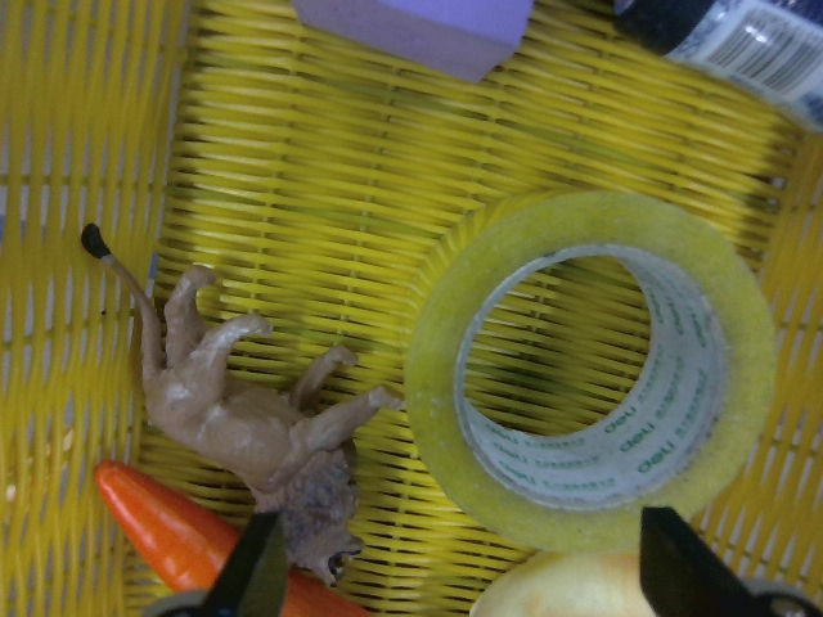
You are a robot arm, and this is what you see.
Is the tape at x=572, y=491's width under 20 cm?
Yes

